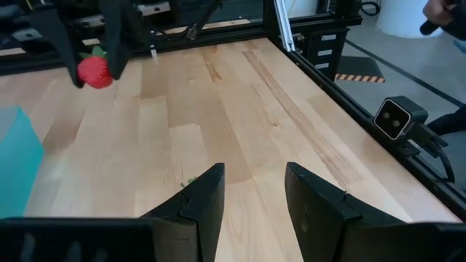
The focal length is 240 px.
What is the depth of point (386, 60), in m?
2.364
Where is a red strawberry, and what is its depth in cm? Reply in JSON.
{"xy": [95, 75], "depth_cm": 22.6}
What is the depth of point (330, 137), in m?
0.337
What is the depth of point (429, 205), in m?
0.248
